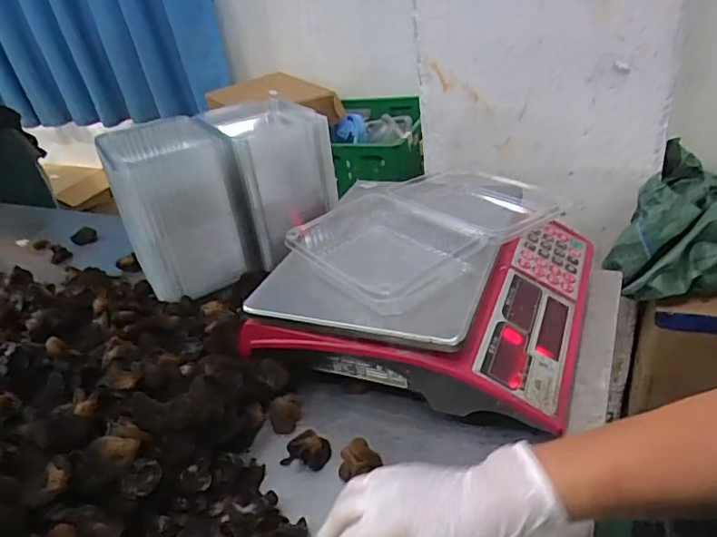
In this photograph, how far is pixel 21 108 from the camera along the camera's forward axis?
212.4 cm

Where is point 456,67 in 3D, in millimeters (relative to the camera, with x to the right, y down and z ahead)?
(199, -410, 1080)

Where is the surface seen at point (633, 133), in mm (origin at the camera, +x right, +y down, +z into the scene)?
(522, -255, 1005)

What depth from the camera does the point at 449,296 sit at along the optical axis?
478 mm

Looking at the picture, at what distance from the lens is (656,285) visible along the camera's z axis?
1003 mm

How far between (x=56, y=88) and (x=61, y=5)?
361mm

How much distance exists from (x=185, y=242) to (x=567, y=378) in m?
0.46

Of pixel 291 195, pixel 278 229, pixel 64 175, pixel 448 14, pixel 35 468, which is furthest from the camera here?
pixel 64 175

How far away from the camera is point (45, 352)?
568 mm

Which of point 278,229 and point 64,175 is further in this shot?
point 64,175

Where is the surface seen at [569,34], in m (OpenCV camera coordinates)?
(0.378, -0.419, 0.950)

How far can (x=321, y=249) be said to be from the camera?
1.884 feet

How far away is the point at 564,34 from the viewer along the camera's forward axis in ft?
3.13

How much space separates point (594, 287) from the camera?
629 mm

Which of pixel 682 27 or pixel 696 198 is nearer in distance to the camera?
pixel 682 27

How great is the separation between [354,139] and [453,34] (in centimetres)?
52.4

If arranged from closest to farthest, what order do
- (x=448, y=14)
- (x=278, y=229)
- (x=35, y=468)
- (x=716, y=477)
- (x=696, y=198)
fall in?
(x=716, y=477) < (x=35, y=468) < (x=278, y=229) < (x=448, y=14) < (x=696, y=198)

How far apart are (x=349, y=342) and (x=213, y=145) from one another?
0.985ft

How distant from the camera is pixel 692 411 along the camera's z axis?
13.45 inches

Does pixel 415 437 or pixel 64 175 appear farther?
pixel 64 175

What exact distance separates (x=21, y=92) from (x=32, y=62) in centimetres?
19.2

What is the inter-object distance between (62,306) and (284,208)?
29.8 centimetres

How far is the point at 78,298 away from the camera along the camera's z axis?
25.85 inches
